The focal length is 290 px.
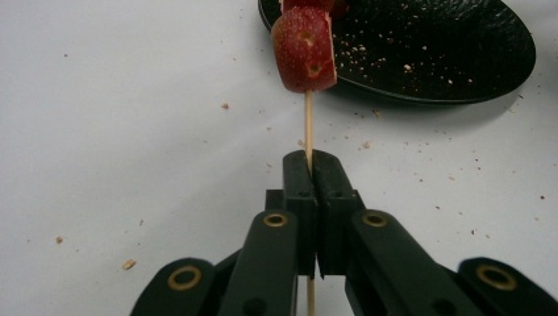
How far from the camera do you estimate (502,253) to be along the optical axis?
0.138m

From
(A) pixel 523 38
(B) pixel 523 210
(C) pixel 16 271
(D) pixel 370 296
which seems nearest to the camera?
(D) pixel 370 296

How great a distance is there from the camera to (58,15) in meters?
0.224

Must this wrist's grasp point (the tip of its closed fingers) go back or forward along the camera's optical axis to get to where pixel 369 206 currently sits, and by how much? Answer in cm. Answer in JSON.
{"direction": "forward", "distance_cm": 3.5}

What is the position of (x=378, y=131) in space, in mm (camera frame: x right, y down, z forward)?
(62, -17, 178)

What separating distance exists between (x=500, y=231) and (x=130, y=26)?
279 mm

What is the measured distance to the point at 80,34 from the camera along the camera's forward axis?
21.1 centimetres

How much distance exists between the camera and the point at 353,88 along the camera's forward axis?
7.82 inches

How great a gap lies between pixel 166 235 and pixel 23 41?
0.190 m

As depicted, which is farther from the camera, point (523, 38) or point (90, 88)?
point (523, 38)

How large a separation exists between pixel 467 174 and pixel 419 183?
0.105ft

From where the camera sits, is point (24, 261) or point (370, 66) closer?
point (24, 261)

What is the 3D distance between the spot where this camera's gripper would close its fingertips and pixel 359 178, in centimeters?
5.6

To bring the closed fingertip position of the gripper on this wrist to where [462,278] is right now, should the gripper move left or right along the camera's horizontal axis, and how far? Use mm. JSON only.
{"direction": "right", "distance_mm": 27}

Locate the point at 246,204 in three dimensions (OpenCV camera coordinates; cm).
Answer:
(-1.6, 2.3, 14.4)

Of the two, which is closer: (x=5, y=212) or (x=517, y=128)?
(x=5, y=212)

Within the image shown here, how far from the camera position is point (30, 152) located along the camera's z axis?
0.499 ft

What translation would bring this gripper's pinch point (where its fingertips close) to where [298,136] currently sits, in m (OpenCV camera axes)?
(0.002, -0.021, 0.057)

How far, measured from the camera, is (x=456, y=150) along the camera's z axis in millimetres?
173

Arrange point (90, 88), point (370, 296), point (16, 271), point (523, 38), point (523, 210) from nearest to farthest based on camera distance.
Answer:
point (370, 296) < point (16, 271) < point (523, 210) < point (90, 88) < point (523, 38)

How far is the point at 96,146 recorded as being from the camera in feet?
0.514

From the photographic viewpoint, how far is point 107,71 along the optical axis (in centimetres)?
19.1

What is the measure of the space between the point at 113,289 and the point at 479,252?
168 millimetres

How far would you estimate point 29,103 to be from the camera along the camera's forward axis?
171mm

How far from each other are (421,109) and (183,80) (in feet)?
0.529

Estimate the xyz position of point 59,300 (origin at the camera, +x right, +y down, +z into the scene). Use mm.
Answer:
(-88, 57, 114)

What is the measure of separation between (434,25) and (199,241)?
248 mm
